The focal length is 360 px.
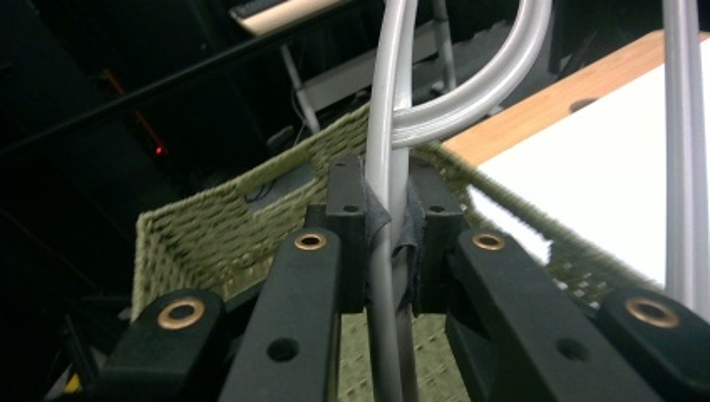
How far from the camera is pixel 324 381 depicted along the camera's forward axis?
0.156ft

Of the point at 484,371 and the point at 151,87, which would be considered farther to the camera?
the point at 151,87

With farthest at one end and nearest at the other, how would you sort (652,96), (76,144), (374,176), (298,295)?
(76,144)
(652,96)
(374,176)
(298,295)

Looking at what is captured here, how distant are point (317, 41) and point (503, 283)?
1.64 m

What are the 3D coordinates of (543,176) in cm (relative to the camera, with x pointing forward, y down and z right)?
(39.7, -2.7, 20.6)

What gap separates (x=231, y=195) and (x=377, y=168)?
11.96 inches

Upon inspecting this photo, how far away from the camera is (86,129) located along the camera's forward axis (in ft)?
3.12

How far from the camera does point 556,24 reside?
1.34 metres

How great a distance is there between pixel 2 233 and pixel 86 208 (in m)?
0.23

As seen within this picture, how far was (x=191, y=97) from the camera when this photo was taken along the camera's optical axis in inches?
58.94

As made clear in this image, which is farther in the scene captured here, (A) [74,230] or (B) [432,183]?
(A) [74,230]

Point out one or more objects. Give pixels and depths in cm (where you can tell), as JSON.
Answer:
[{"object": "hangers", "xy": [468, 101]}, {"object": "basket", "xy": [218, 226], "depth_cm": 37.9}]

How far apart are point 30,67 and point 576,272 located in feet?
5.17

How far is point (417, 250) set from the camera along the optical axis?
0.09 meters

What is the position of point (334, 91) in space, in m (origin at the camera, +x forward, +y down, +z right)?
(1.655, -0.501, -0.097)

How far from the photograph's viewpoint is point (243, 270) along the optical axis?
409mm

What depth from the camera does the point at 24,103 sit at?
3.883 feet

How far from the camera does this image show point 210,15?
1271mm
